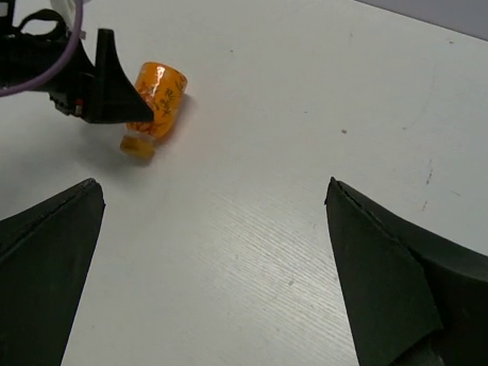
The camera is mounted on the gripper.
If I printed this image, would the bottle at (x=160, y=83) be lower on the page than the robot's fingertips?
No
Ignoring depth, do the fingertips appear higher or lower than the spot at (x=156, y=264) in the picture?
Higher
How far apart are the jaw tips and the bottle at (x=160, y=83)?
Roughly 38.9cm
